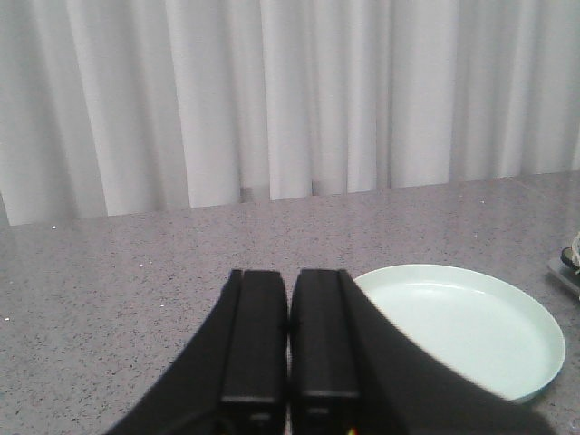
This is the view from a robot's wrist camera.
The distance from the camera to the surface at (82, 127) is seventy centimetres.
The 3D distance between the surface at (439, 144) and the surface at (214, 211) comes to thirty-eight centimetres.
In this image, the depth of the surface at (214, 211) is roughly seventy-one centimetres.
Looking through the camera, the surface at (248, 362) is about eight centimetres away.
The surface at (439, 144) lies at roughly seventy-three centimetres from the camera.
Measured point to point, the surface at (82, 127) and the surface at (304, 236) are forty centimetres apart.
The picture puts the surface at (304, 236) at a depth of sixty centimetres.
